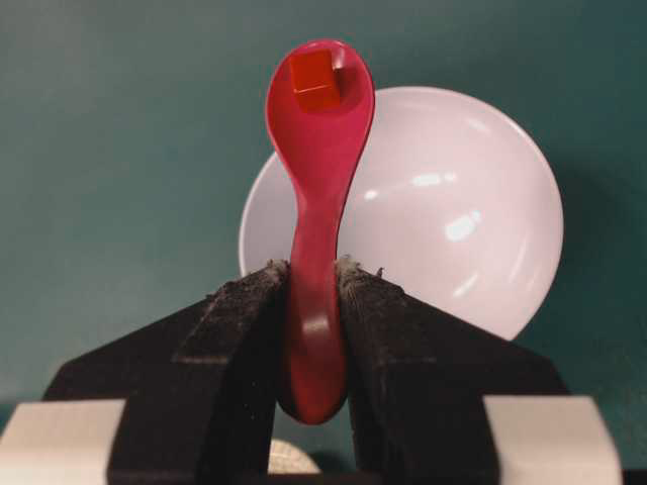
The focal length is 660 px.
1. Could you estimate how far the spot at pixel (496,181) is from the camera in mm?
332 millimetres.
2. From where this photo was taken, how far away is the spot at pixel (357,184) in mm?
375 millimetres.
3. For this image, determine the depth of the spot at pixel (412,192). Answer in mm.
370 millimetres.
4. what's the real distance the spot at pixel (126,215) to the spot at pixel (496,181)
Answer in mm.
244 millimetres.
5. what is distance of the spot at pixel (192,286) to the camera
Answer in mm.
405 millimetres.
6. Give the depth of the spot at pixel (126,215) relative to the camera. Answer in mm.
440 millimetres.
